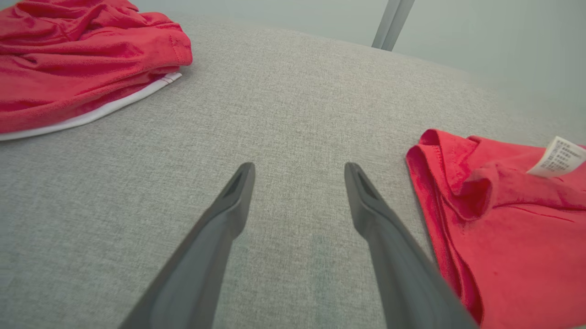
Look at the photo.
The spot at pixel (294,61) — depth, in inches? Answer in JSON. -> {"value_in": 11.0}
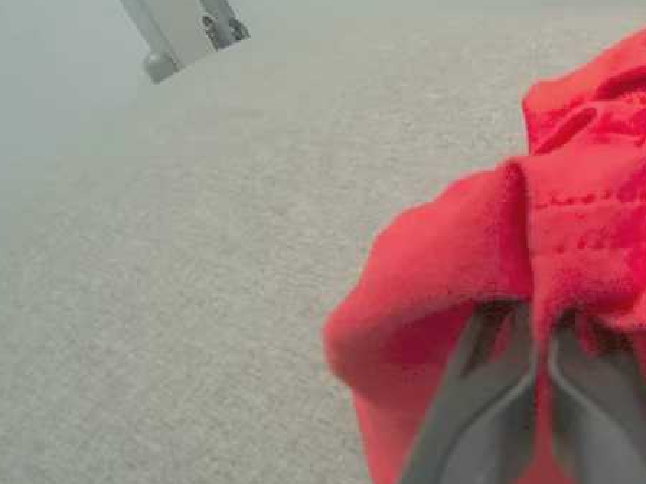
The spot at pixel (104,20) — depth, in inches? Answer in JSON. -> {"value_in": 43.4}
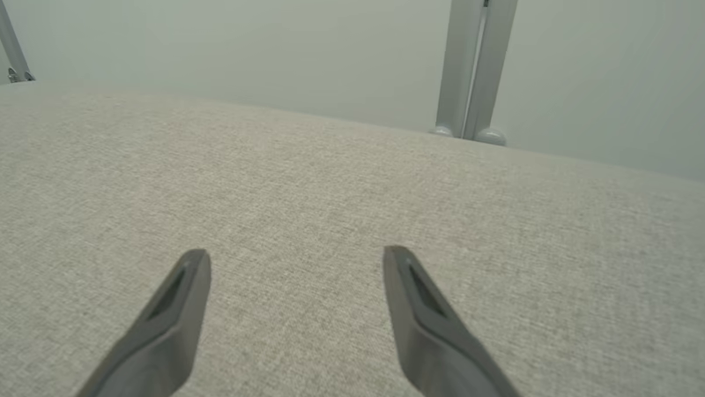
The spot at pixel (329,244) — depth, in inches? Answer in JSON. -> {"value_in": 7.7}
